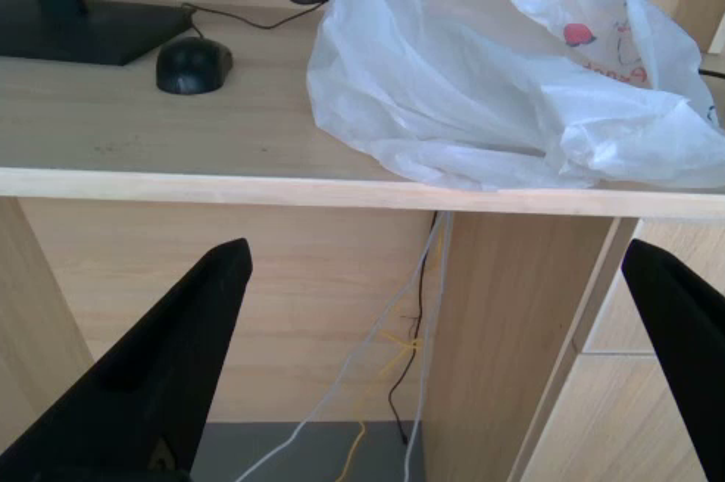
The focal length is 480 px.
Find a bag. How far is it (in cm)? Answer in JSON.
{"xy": [509, 81], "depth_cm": 22.9}
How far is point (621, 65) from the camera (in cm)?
42.6
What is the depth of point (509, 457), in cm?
56.5
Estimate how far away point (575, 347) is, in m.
0.411
